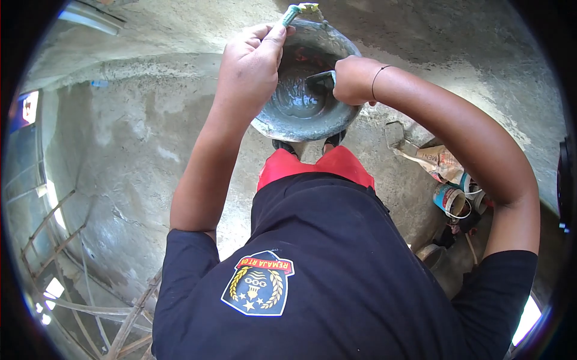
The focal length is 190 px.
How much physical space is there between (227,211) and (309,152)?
788 mm

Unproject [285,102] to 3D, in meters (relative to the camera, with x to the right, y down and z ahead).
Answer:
(-0.009, -0.245, 0.520)

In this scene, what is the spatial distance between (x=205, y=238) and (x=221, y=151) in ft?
0.56

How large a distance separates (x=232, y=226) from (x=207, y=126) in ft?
4.64

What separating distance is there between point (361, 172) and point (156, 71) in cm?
156.7

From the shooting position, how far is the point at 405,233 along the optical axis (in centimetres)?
157.5

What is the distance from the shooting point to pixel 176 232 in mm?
259

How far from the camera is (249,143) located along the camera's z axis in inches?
50.11

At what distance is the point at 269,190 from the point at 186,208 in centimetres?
25.9

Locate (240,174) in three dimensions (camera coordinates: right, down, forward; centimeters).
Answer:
(-35.9, -7.1, 135.0)

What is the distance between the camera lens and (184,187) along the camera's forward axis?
0.23m

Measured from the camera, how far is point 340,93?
24.3 cm

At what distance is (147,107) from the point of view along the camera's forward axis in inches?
42.84

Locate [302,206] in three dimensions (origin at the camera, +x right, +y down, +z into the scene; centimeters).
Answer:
(2.5, 3.9, 31.8)

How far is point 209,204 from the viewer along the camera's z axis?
10.28 inches

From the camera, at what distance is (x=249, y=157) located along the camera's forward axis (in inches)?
51.31

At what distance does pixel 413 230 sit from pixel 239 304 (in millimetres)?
1961

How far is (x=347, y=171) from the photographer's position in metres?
0.57
